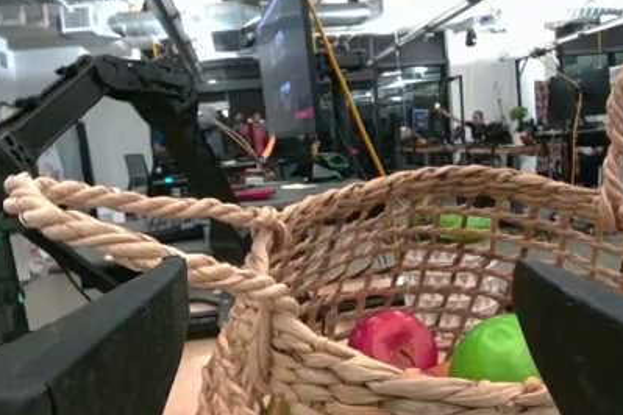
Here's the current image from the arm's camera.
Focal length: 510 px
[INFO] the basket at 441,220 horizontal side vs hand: Right.
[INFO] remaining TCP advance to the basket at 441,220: 0.303 m.
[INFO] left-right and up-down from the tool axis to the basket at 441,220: Right: 0.099 m; down: 0.120 m.
